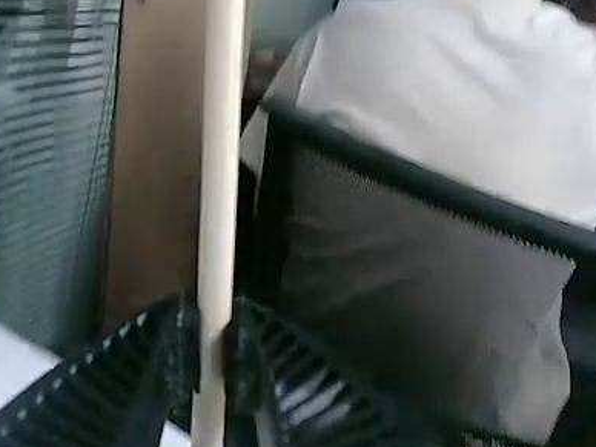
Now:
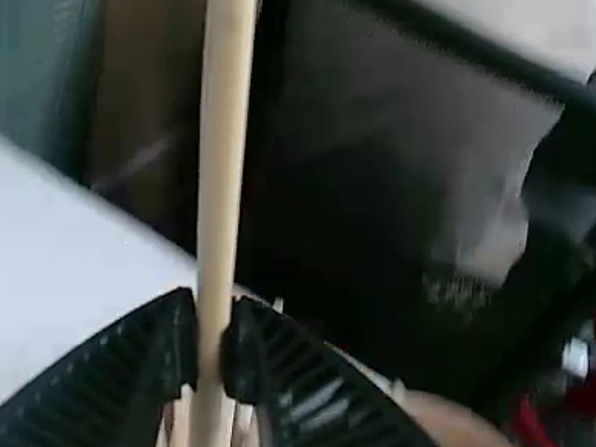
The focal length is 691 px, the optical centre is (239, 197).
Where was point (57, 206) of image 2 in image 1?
hidden
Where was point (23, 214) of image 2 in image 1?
hidden
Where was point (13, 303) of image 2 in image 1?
out of view
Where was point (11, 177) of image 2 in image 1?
[18, 379]
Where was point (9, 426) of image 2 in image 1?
on the gripper
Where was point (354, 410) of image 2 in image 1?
on the gripper
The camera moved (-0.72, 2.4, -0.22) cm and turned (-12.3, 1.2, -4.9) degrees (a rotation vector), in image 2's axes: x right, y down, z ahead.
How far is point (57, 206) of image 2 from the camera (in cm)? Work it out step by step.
Same point in image 1: hidden, so can't triangulate
Depth ~ 53.5 cm
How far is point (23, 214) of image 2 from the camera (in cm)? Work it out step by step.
Same point in image 1: hidden, so can't triangulate
Depth ~ 51.8 cm
